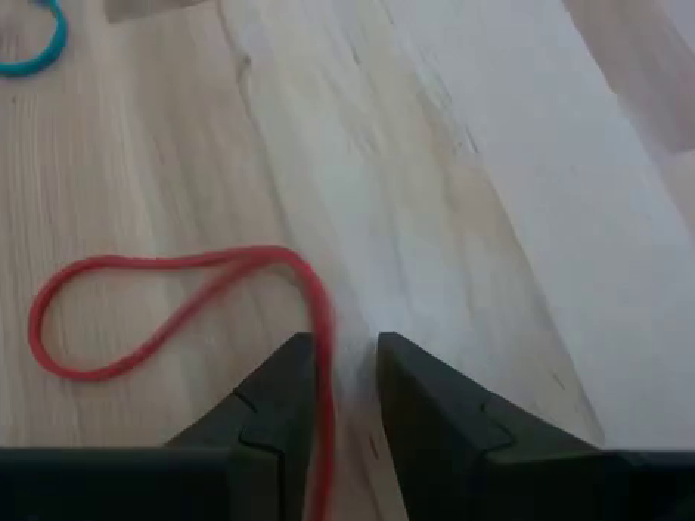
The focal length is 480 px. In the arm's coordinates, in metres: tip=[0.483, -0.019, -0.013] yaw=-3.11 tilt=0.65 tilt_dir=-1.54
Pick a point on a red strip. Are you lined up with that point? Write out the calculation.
Red strip: pixel (247, 259)
Spot straight below the gripper: (345, 349)
Offset right in the picture ≈ -0.022 m
Offset up in the picture ≈ 0.022 m
Picture right, in the arm's axes = (cos(yaw), sin(yaw)) = (cos(-3.11), sin(-3.11)) = (-1.000, -0.032)
Picture up, in the arm's axes = (-sin(yaw), cos(yaw)) = (0.032, -1.000)
Move = offset right × picture right + offset up × picture up = -0.022 × (-1.000, -0.032) + 0.022 × (0.032, -1.000) = (0.023, -0.021) m
Target = tip + move = (0.483, -0.019) + (0.023, -0.021) = (0.506, -0.040) m
Length of the move = √(0.023² + (-0.021)²) = 0.031 m
Lined up (within 0.02 m)? 0.031 ≥ 0.02, so no
